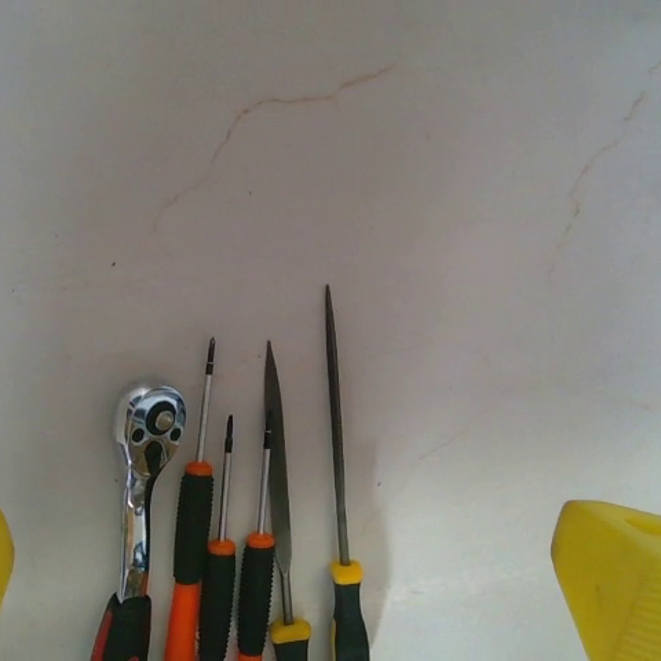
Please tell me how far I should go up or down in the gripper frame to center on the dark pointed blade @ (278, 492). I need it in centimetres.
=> down 8.5
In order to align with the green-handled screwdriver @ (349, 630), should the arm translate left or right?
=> right
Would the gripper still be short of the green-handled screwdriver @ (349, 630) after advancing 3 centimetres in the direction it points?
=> Yes.
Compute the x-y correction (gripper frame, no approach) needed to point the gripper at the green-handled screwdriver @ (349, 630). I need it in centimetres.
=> right 2.9, then down 12.9
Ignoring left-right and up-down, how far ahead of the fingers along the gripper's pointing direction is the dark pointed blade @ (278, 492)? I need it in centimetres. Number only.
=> 10.2
